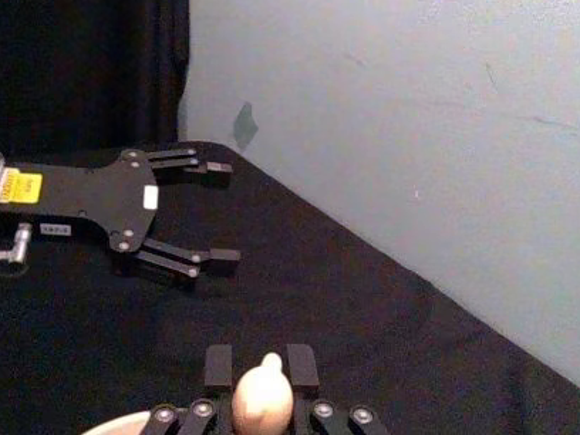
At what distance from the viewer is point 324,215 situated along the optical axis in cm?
66.3

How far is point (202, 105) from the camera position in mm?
918

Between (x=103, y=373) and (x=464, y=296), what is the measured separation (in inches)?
12.62

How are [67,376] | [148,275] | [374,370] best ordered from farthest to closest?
[374,370] > [67,376] > [148,275]

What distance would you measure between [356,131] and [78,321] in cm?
34.5

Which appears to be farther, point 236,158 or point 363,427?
point 236,158

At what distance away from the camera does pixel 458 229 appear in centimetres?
51.7

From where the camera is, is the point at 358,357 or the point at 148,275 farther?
the point at 358,357

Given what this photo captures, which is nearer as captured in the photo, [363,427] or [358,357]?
[363,427]

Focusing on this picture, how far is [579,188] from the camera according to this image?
42.0cm

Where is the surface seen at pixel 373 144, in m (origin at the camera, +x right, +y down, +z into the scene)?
(0.085, -0.077, 0.590)

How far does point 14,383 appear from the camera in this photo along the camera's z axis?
0.363 meters

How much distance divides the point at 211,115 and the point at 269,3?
246 mm

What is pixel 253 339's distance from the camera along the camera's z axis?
44.0 centimetres

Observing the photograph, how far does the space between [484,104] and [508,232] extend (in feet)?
0.349

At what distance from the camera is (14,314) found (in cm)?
42.6

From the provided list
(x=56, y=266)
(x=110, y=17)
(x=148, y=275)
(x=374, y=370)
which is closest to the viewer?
(x=148, y=275)

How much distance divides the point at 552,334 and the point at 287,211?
1.010ft

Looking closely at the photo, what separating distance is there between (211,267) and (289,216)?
32.3 cm

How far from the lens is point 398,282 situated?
54.3 centimetres

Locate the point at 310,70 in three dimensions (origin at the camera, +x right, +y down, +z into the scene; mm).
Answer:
(23, -174, 657)

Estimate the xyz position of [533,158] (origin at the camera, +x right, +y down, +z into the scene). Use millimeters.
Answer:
(185, -46, 445)

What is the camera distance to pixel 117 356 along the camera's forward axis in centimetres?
40.2
